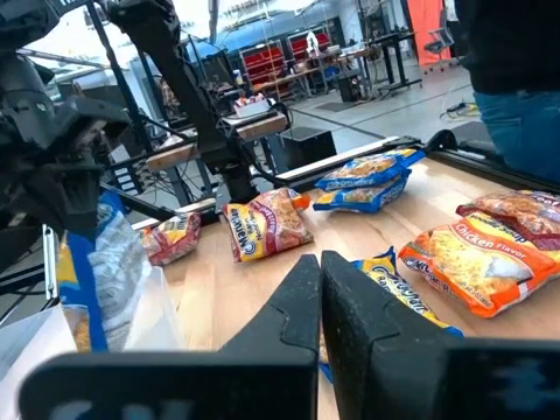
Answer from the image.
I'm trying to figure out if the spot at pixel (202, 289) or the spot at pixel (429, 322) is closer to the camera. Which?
The spot at pixel (429, 322)
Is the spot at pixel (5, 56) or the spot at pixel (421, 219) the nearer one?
The spot at pixel (5, 56)
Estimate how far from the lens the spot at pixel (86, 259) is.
Roughly 31 cm
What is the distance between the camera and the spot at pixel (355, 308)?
Roughly 7 cm
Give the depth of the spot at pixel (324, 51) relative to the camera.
Roughly 505 cm
